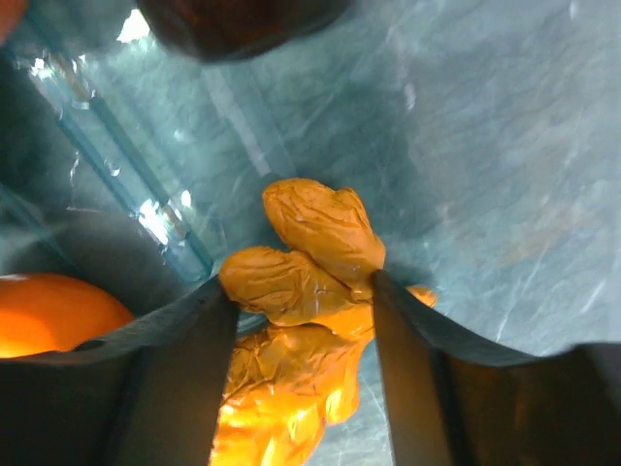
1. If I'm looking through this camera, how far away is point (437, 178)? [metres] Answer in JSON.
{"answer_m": 0.153}
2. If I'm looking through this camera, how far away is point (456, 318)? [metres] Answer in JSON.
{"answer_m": 0.192}
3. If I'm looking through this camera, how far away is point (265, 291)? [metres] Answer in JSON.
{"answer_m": 0.129}
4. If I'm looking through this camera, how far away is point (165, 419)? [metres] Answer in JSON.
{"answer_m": 0.079}
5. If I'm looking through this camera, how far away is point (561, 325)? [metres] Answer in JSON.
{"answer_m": 0.205}
